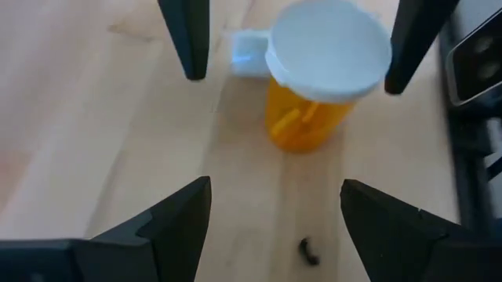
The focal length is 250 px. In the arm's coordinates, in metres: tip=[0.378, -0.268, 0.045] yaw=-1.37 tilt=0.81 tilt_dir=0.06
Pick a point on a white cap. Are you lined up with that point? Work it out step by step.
White cap: pixel (328, 56)
Spot straight below the gripper: (266, 200)
Offset right in the image ≈ 0.009 m
Offset up in the image ≈ 0.034 m
Image right, in the arm's axes = (cos(yaw), sin(yaw)) = (cos(-1.37), sin(-1.37)) = (0.199, -0.980)
Image up, in the arm's axes = (-sin(yaw), cos(yaw)) = (0.980, 0.199)
Move = offset right · image right + offset up · image up = 0.009 · (0.199, -0.980) + 0.034 · (0.980, 0.199) = (0.035, -0.002) m
New position = tip + move = (0.378, -0.268) + (0.035, -0.002) = (0.413, -0.270) m
Distance to move = √(0.035² + (-0.002)²) = 0.035 m
Lined up (within 0.02 m)? 0.035 ≥ 0.02, so no
